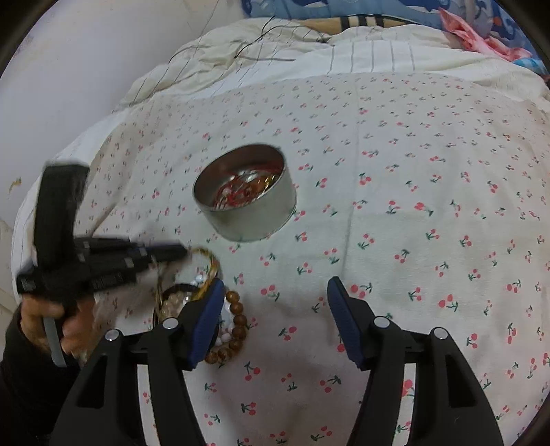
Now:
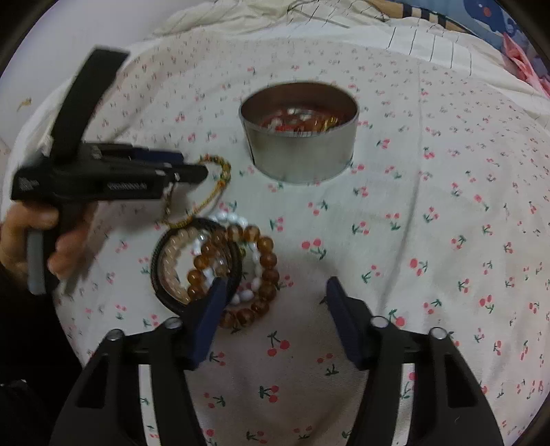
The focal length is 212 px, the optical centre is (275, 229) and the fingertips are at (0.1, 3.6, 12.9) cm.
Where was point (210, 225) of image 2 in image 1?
[192, 288]
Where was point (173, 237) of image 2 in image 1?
[165, 301]
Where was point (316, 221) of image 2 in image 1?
[268, 271]
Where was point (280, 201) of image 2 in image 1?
[238, 259]
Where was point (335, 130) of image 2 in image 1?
[269, 189]
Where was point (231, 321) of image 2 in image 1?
[213, 357]
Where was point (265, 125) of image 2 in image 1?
[218, 197]
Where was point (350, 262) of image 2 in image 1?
[300, 298]
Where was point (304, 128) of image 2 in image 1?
[251, 189]
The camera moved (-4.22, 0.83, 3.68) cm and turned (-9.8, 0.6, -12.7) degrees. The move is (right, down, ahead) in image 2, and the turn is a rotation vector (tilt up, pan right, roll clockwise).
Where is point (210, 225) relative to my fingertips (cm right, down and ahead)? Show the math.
Match in image 1: (192, 288)
Lens distortion: too large to triangulate
Depth by eye ≈ 15.9 cm
Right of the camera ≈ -5.1 cm
Down from the camera ≈ -0.3 cm
Offset = (right, down, depth) − fingertips = (-5.1, -0.3, 15.9) − (0.1, 3.6, 12.9) = (-5.2, -3.9, 3.0) cm
Between the fingers? no
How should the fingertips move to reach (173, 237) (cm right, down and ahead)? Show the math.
Match in image 1: (165, 301)
Lens distortion: too large to triangulate
Depth by eye ≈ 15.8 cm
Right of the camera ≈ -8.4 cm
Down from the camera ≈ 0.6 cm
Offset = (right, down, depth) − fingertips = (-8.4, 0.6, 15.8) − (0.1, 3.6, 12.9) = (-8.5, -3.0, 2.9) cm
Between the fingers? no
